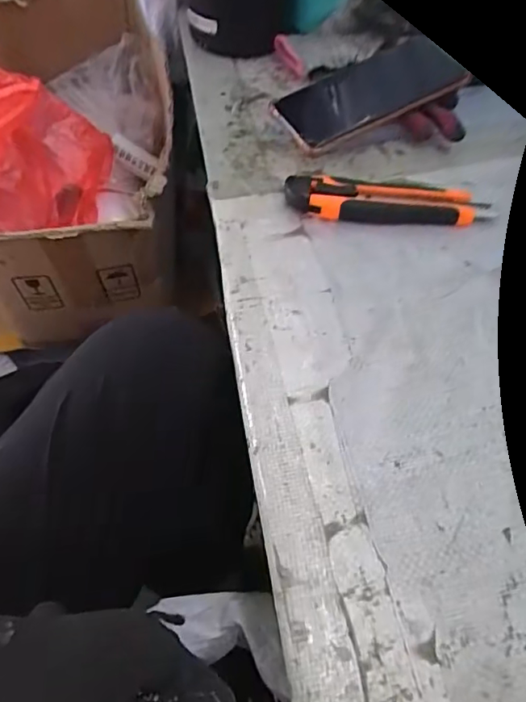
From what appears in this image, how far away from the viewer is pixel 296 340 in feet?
1.109

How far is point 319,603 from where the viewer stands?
247mm

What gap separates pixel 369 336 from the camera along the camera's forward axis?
0.345 m

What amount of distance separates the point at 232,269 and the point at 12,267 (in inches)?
12.69

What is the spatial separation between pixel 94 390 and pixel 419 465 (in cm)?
20.7

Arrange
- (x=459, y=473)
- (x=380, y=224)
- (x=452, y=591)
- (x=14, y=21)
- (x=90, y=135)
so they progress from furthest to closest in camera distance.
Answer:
(x=14, y=21), (x=90, y=135), (x=380, y=224), (x=459, y=473), (x=452, y=591)

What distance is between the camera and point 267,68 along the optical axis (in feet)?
1.792

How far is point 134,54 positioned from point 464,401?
0.704m

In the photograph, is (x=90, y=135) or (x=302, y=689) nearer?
(x=302, y=689)

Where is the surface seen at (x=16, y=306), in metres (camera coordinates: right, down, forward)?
(-0.297, -0.054, 0.645)

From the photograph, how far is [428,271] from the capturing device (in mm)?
374

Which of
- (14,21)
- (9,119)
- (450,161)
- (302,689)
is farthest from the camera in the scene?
(14,21)

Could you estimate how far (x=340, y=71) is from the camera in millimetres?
521

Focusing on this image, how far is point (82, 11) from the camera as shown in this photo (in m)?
0.735

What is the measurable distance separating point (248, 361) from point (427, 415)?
111 mm

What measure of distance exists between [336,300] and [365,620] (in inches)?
7.67

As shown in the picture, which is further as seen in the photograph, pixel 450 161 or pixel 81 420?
pixel 450 161

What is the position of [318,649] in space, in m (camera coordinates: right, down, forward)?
(0.024, 0.132, 0.237)

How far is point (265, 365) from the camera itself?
0.328 m

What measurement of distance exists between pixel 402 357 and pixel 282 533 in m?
0.134

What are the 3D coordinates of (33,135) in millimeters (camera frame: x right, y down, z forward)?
(-276, -259, 643)

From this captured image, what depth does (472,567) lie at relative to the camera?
262mm

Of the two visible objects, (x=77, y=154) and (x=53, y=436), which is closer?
(x=53, y=436)
